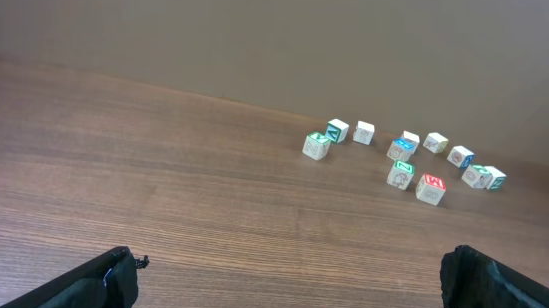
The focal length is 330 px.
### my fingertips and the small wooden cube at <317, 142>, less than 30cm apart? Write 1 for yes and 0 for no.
0

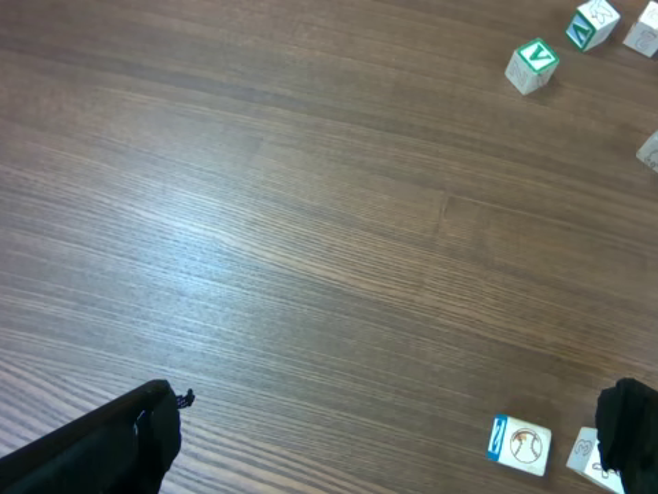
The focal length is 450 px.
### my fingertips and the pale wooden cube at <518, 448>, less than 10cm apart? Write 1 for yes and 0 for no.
0

